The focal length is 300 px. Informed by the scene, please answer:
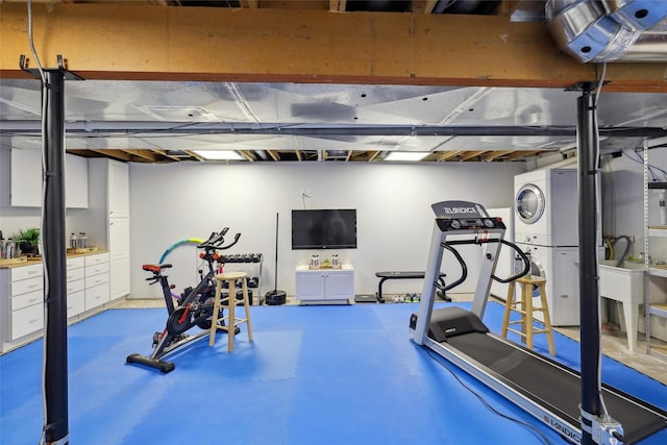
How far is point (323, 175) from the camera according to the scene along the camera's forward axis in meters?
5.95

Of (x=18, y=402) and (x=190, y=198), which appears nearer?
(x=18, y=402)

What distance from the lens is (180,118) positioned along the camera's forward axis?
2990mm

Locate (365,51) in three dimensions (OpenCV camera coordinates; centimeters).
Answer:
(20, -108, 190)

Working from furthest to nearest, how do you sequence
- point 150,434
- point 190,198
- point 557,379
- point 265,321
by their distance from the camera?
point 190,198 → point 265,321 → point 557,379 → point 150,434

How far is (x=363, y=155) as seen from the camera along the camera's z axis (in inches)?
235

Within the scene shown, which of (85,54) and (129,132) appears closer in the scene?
(85,54)

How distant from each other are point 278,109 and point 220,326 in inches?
107

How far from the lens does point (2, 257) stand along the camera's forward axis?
390 cm

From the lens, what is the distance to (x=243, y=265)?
586 cm

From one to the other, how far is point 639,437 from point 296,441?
2348 mm

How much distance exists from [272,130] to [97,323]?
3.89 meters

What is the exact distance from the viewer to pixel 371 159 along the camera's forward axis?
18.9 feet

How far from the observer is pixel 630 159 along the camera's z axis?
166 inches

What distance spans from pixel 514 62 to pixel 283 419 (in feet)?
9.97

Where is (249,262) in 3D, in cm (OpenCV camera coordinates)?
(-152, 72, 547)

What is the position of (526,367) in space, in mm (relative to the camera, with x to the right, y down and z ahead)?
(1847, 1384, 2877)

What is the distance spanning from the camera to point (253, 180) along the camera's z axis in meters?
5.90

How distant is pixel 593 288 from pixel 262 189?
5139 mm

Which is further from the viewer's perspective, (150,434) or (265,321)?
(265,321)

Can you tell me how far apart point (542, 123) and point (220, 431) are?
4.20 meters

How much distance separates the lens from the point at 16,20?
5.96 feet

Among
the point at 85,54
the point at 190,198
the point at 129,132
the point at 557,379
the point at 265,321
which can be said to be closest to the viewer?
the point at 85,54
